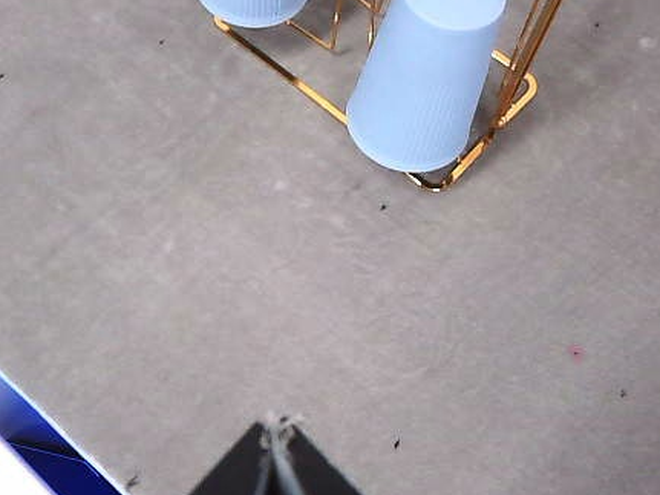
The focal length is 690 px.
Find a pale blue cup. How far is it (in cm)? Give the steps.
Location: (412, 106)
Edges: (374, 46), (484, 78)
Apparent size = sqrt((484 - 374)^2 + (78 - 46)^2) = 115 px
Actual size ≈ 6.5 cm
Depth = focal length * actual size / apparent size = 690 * 6.5 / 115 = 39.0 cm
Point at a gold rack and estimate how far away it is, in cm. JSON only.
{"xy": [507, 108], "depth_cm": 47.5}
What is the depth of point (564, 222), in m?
0.482
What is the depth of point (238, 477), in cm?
10.3
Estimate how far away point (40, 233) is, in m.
0.471
